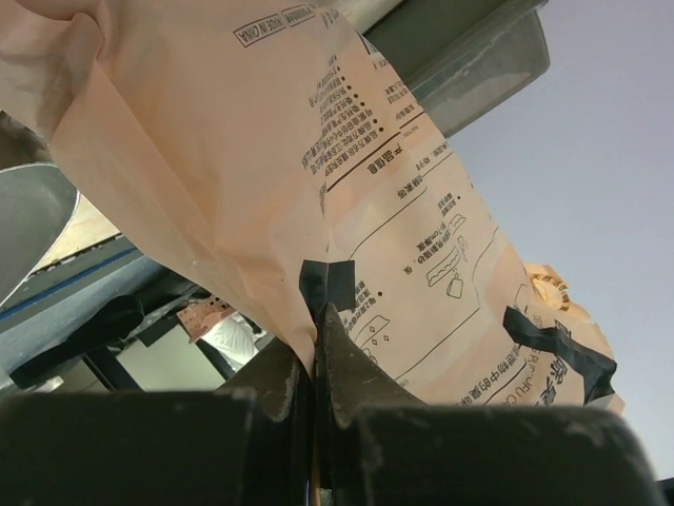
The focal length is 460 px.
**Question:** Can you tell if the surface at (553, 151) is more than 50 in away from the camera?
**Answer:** No.

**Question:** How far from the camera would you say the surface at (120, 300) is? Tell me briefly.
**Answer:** Estimated at 30.0 in.

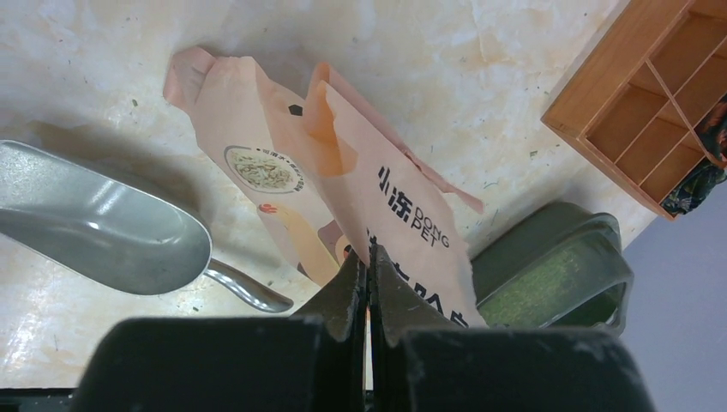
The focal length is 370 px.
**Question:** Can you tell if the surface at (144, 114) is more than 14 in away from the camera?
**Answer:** No.

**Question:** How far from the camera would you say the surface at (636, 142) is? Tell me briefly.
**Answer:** Estimated at 18.3 in.

